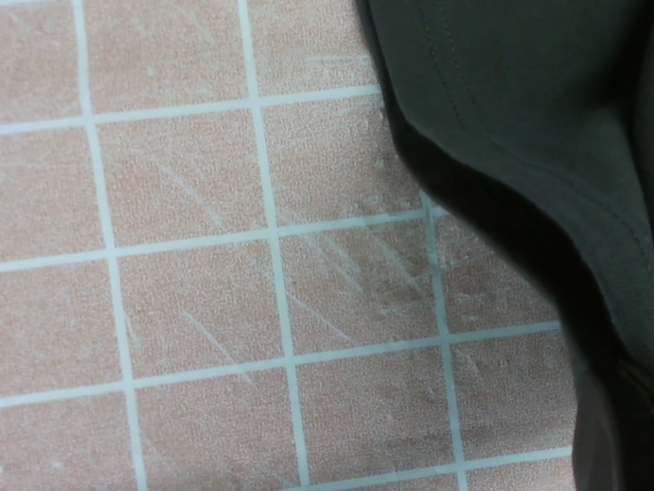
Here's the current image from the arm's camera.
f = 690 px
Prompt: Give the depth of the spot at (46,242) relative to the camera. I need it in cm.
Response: around 21.7 centimeters

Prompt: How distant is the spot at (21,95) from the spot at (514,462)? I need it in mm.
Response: around 188 millimeters

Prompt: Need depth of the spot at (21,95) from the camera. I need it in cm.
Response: around 21.6 centimeters

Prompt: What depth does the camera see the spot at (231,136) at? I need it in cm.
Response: around 21.6 centimeters

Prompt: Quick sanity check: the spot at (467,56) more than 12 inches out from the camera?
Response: nope

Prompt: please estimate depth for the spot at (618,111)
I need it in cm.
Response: around 20.8 centimeters

